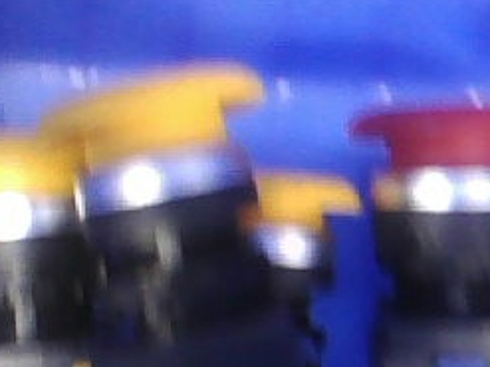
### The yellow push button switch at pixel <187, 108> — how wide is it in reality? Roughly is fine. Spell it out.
Twelve millimetres.

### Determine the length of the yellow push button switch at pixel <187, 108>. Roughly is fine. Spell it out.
Thirty-five millimetres.

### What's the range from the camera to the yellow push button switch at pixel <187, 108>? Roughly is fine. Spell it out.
One hundred fifty-one millimetres.

